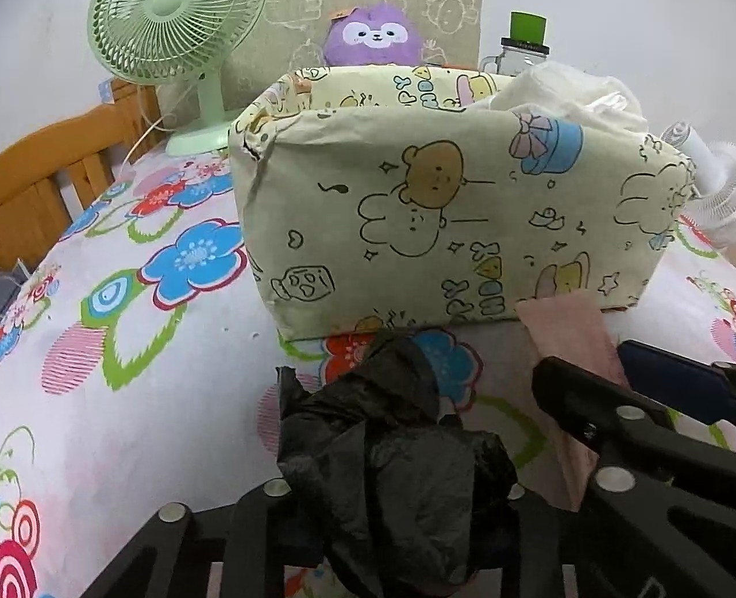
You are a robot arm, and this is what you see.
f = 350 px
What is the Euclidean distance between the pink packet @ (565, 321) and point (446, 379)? ~54 mm
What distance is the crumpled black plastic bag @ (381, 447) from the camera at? ~60 mm
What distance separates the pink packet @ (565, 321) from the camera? ~115 mm
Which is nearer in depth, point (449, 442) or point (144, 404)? Point (449, 442)
